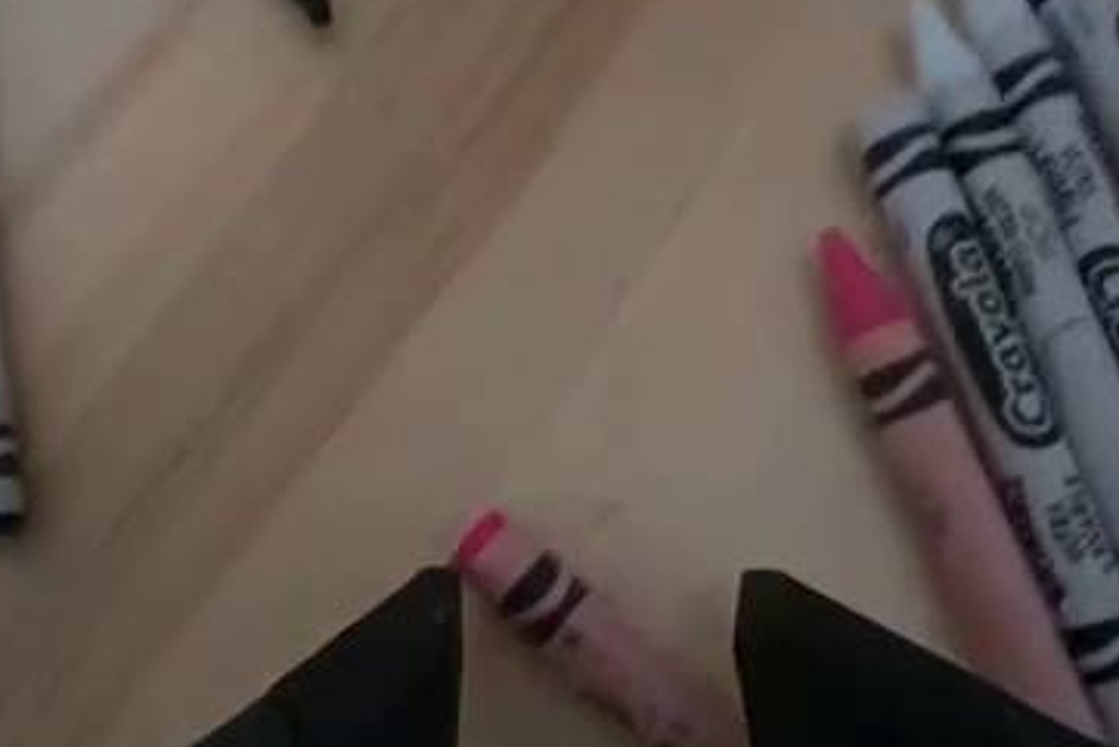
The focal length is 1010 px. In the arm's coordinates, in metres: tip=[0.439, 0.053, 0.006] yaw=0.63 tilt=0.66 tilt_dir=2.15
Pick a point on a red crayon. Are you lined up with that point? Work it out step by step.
Red crayon: at (587, 640)
Spot straight below the gripper: (606, 621)
Gap right in the image: about -0.003 m
Gap up in the image: about -0.002 m
Image right, in the arm's axes = (cos(yaw), sin(yaw)) = (cos(0.63), sin(0.63)) = (0.808, 0.589)
Image up, in the arm's axes = (-sin(yaw), cos(yaw)) = (-0.589, 0.808)
Move = gap right * image right + gap up * image up = -0.003 * (0.808, 0.589) + (-0.002) * (-0.589, 0.808) = (-0.001, -0.003) m
Goal = tip + move = (0.439, 0.053) + (-0.001, -0.003) = (0.438, 0.050) m
Length of the move = sqrt((-0.001)^2 + (-0.003)^2) = 0.003 m
Lined up (within 0.02 m)? 0.003 < 0.02, so yes
